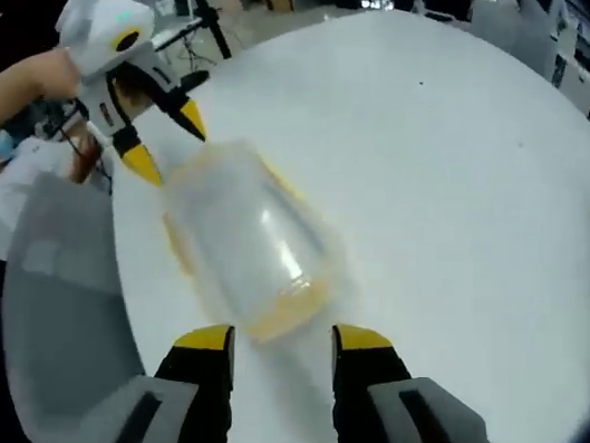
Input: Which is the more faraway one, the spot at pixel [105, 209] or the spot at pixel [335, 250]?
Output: the spot at pixel [105, 209]
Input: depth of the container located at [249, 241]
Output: about 10.0 inches
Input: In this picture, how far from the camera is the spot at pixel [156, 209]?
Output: about 12.2 inches
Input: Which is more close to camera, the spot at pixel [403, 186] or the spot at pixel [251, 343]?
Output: the spot at pixel [251, 343]
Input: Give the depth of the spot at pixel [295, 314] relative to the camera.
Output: about 8.2 inches
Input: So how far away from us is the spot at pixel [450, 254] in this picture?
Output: about 7.8 inches
